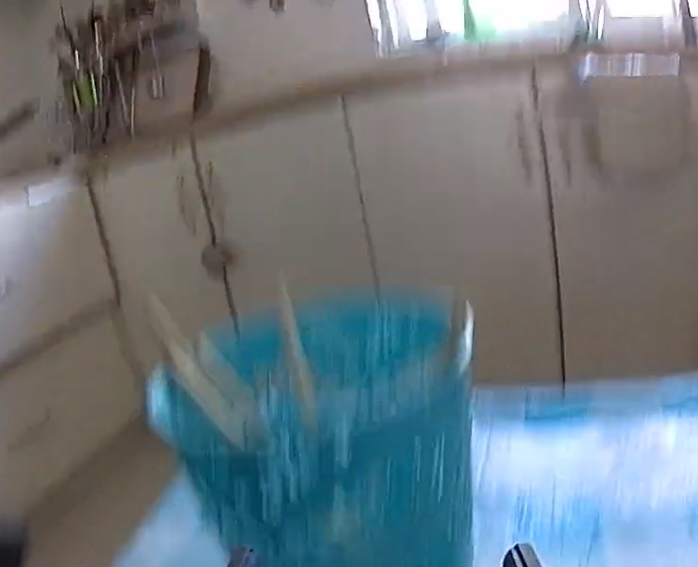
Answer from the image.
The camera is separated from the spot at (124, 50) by 1.722 m.
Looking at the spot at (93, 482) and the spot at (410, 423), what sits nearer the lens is the spot at (410, 423).
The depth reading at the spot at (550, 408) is 0.449 m.
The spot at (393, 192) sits 1.140 m from the camera.
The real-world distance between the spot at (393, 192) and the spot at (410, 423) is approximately 0.991 m.
